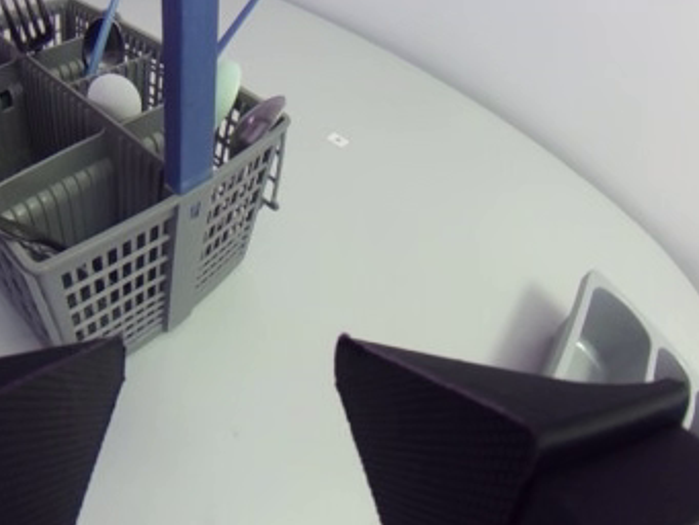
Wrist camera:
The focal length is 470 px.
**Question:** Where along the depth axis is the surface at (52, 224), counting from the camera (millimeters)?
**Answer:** In this image, the depth of the surface at (52, 224) is roughly 184 mm.

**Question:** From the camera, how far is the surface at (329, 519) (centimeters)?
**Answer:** In camera coordinates, the surface at (329, 519) has a depth of 22.6 cm.

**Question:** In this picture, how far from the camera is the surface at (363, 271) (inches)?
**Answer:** From the lens, the surface at (363, 271) is about 13.5 in away.

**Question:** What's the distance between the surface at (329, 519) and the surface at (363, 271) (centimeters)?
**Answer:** Measured in 3D, the distance from the surface at (329, 519) to the surface at (363, 271) is 17.7 cm.

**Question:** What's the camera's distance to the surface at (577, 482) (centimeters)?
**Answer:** The z-distance from the camera to the surface at (577, 482) is 5.0 cm.

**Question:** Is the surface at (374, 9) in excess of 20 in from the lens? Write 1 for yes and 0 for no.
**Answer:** 1

